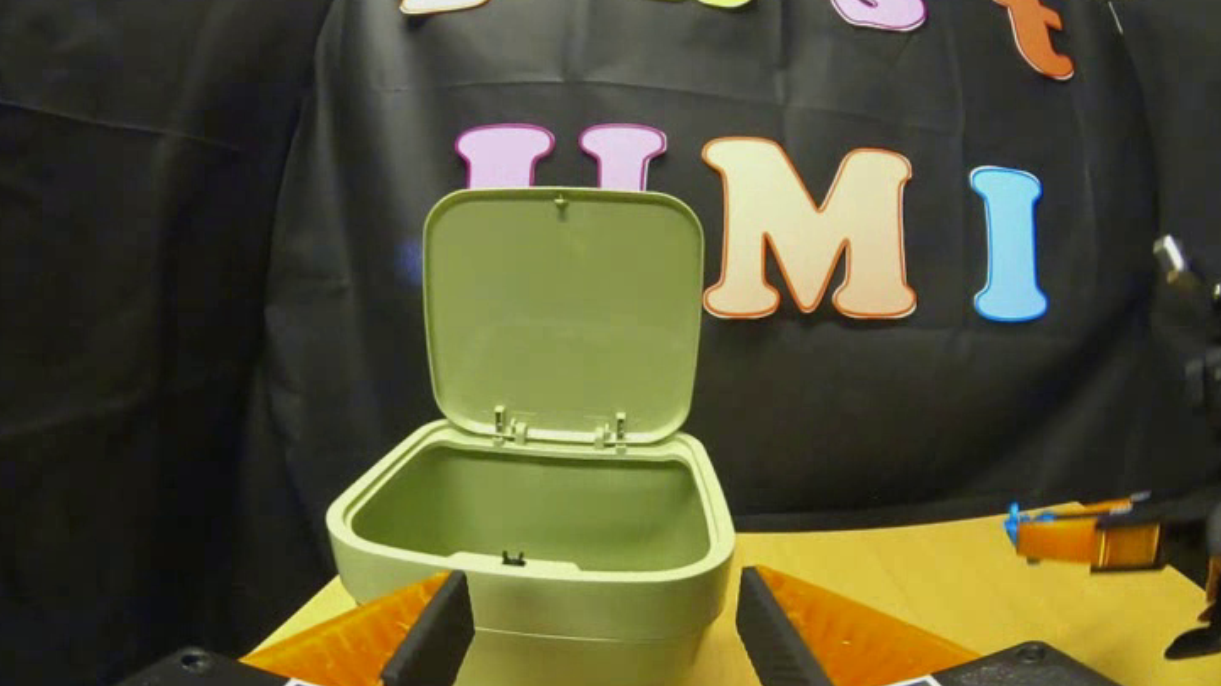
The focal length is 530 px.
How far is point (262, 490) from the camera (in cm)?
72.9
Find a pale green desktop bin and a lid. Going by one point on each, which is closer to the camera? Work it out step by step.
Pale green desktop bin: pixel (553, 495), depth ≈ 37.0 cm
Lid: pixel (562, 264), depth ≈ 33.5 cm
Comparison: 33.5 < 37.0
Closer: lid
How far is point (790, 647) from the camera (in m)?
0.090
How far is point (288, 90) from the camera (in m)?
0.682
